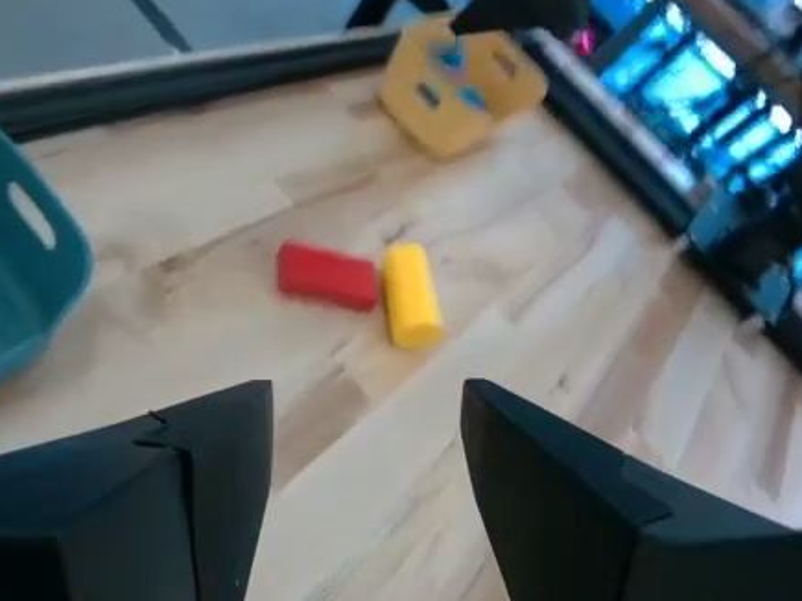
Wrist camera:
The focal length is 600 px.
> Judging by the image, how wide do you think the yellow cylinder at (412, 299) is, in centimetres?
About 2.9 cm.
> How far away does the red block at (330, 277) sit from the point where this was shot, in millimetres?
About 349 mm.
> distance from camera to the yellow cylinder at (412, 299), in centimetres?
Its depth is about 35.6 cm.
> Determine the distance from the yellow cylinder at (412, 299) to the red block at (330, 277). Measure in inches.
That's roughly 2.0 in.
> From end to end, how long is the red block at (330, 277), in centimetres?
About 6.3 cm, I think.
